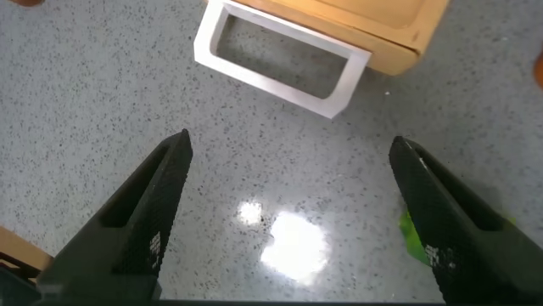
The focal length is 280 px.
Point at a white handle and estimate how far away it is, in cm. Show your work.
Pixel: (327, 106)
Edges: (199, 28), (355, 87)
Apparent size = √((355 − 199)² + (87 − 28)²) = 167 px
Real size ≈ 14.4 cm
Depth = focal length × real size ÷ apparent size = 280 × 14.4 ÷ 167 = 24.1 cm
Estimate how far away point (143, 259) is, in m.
0.077
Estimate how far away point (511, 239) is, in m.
0.070
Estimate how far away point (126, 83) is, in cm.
30.8
